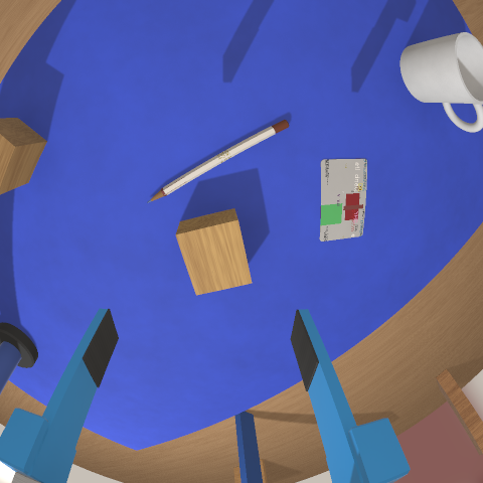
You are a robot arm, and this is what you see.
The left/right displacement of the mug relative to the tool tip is 20.7cm right.
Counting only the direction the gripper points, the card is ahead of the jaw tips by 13.2cm.
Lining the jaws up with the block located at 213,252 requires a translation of 0.5cm right and 0.0cm up.
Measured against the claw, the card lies right.
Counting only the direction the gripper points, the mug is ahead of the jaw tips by 7.3cm.
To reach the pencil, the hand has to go right.
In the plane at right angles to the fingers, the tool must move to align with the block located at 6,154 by 17.1cm left and 10.2cm up.
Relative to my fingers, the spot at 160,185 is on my left.
